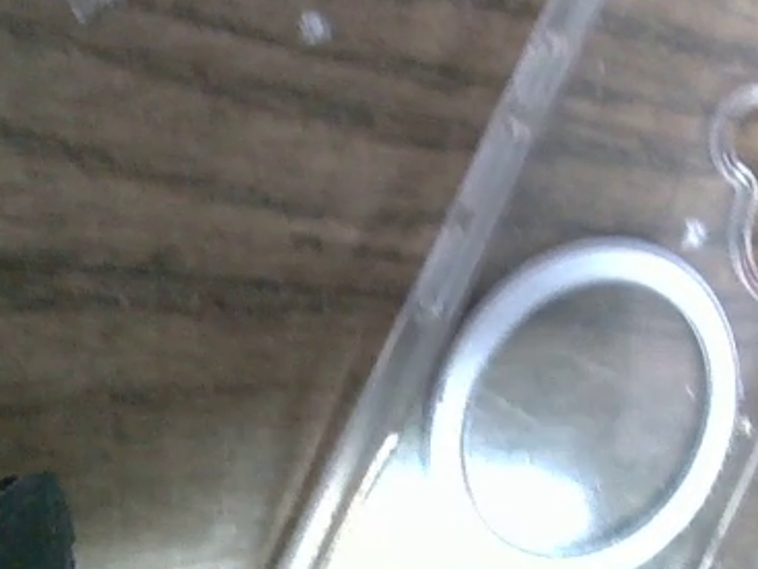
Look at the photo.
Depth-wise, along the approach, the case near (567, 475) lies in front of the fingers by 2.7 cm.
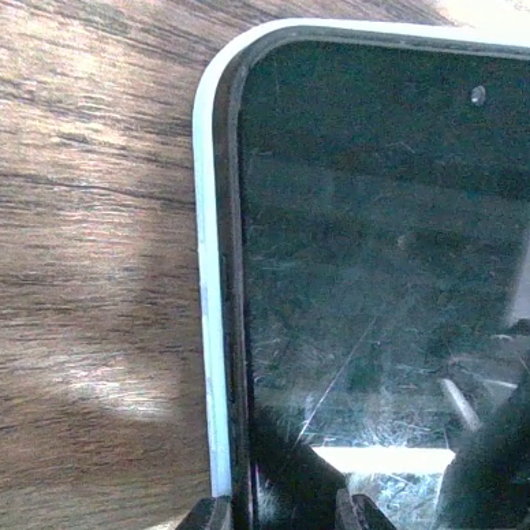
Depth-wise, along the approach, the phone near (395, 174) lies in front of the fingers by 2.2 cm.
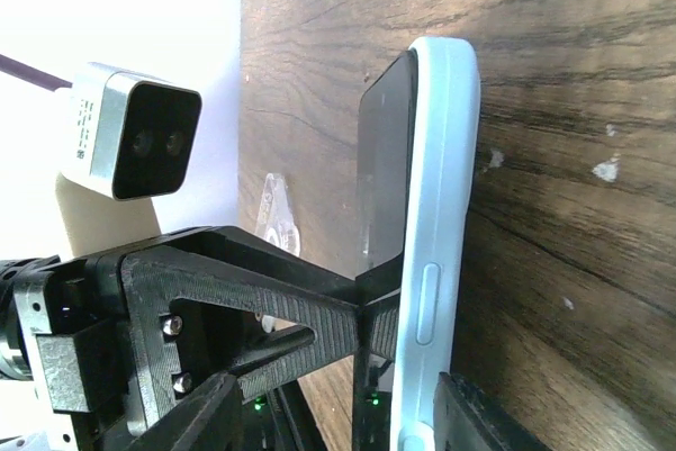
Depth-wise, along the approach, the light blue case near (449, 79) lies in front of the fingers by 2.1 cm.
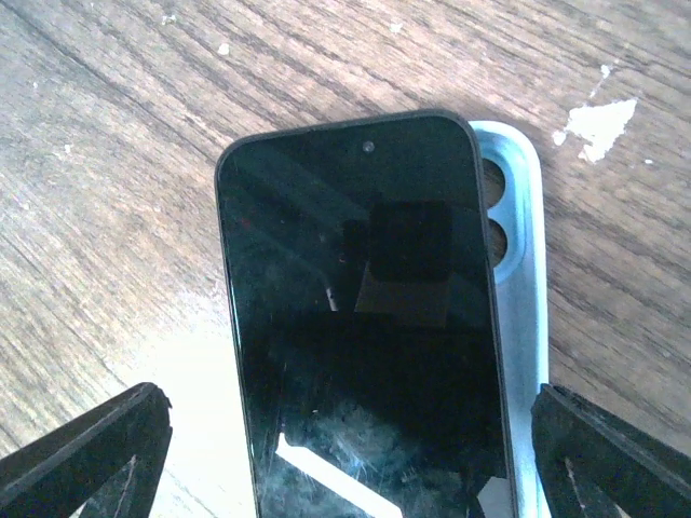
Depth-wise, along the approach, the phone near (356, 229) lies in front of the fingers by 3.3 cm.
